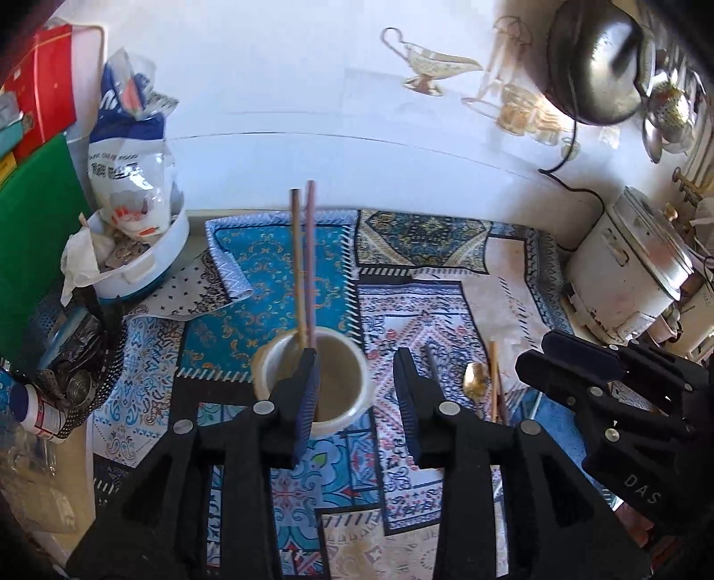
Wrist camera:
[request] In terms of distance from the camera, does the point at (433, 332) exceed the point at (588, 345)?
[reply] yes
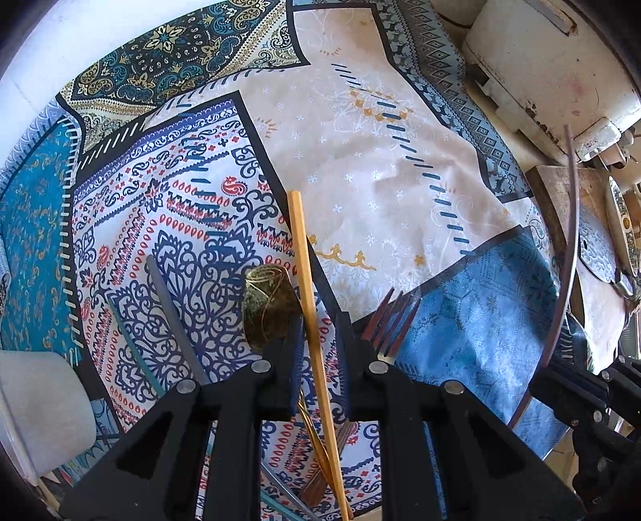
[request] In terms of distance from the camera, does the point at (249, 267) exceed the point at (318, 166)?
[reply] no
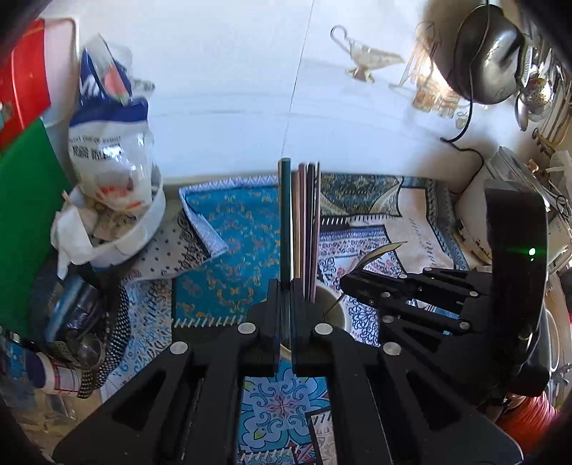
[request] In terms of distance from the camera, does the point at (138, 151) exceed the point at (156, 179)?
[reply] no
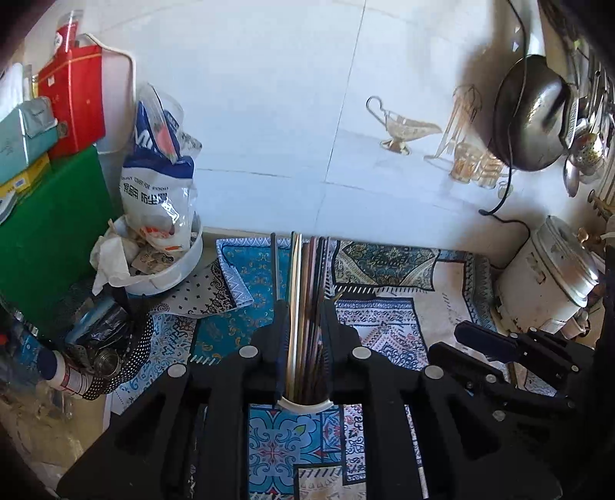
[request] In terms of distance from the camera, does the point at (241, 175) exceed the point at (240, 89)?
[reply] yes
